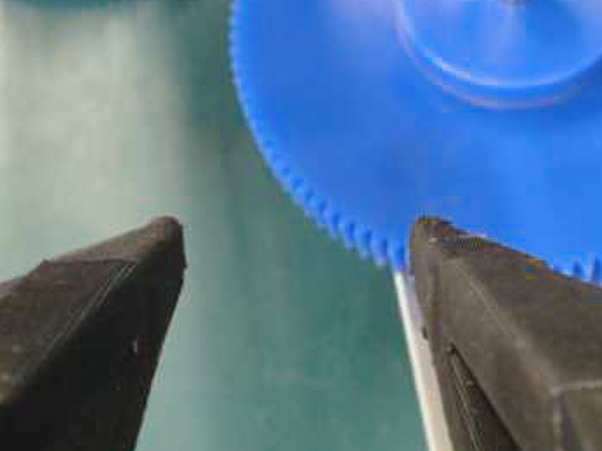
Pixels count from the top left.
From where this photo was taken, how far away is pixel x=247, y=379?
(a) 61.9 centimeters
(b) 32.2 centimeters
(b)
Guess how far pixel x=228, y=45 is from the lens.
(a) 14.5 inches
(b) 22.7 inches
(a)
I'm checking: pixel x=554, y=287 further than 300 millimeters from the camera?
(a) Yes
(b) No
(b)
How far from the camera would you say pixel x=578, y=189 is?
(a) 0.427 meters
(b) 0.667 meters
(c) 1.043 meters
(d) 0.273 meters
(d)
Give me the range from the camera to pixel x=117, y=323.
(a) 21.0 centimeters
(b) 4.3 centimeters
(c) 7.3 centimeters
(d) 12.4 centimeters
(d)
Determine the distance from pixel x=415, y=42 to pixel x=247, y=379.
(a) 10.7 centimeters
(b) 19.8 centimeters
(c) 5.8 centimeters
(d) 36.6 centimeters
(a)
